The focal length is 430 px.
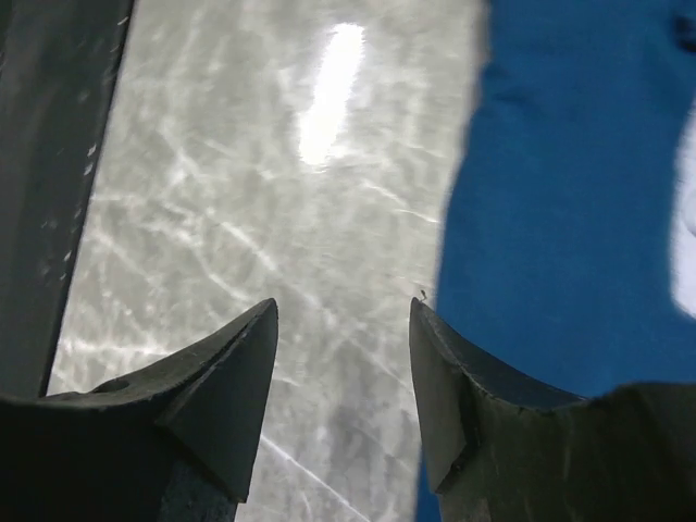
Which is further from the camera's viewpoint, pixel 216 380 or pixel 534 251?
pixel 534 251

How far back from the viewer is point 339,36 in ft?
0.738

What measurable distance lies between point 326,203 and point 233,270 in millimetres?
65

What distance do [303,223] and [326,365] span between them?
3.16 inches

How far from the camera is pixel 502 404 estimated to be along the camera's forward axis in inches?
2.41

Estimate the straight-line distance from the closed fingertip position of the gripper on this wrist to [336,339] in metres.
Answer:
0.092

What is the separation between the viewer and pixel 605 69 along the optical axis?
20.1 centimetres

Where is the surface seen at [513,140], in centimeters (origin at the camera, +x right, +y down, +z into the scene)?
(7.9, -5.9, 21.3)

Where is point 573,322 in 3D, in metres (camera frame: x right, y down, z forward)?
(0.112, 0.033, 0.219)

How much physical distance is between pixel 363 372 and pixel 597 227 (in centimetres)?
14.3

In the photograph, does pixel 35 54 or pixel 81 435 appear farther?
pixel 35 54

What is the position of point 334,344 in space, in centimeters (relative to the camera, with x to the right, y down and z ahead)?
(-1.3, 4.7, 23.7)

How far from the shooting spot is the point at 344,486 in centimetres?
24.3

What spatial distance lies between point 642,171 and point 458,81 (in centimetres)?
10.1

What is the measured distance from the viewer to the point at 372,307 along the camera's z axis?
0.765ft

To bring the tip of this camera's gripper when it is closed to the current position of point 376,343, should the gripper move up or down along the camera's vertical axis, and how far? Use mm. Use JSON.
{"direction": "down", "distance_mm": 28}

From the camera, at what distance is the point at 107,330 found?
0.253 meters

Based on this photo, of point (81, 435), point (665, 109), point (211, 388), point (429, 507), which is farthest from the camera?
point (429, 507)

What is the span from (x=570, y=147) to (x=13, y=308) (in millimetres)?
330

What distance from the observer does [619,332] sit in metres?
0.216

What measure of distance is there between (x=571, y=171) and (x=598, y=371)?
0.104m

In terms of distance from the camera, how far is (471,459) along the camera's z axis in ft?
0.224

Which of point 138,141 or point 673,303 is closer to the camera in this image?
point 673,303

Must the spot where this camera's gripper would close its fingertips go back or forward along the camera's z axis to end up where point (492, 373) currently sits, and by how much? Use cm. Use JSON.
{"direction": "back", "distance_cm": 6.4}

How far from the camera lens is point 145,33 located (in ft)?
0.779

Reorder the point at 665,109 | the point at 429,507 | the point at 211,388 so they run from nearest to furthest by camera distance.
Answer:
the point at 211,388 < the point at 665,109 < the point at 429,507

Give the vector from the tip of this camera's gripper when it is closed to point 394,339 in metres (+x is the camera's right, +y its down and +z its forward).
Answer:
(0.026, 0.026, 0.084)
